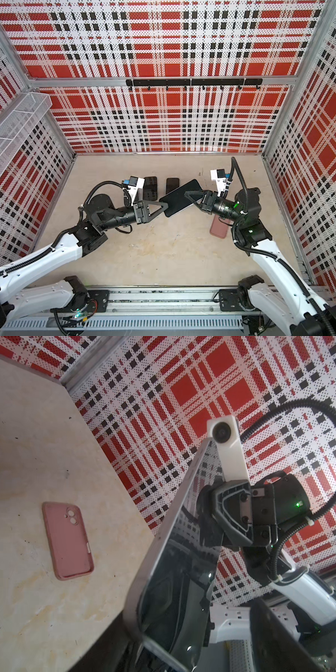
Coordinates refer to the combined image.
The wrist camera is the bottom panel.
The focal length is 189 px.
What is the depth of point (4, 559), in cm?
28.5
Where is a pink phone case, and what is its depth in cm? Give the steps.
Location: (68, 540)
Edge pixels: (60, 502), (76, 577)
Apparent size = sqrt((76 - 60)^2 + (577 - 502)^2) = 77 px
Physical size: about 15.3 cm
Depth = focal length * physical size / apparent size = 189 * 15.3 / 77 = 37.6 cm
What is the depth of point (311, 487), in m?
0.619
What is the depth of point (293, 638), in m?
0.068
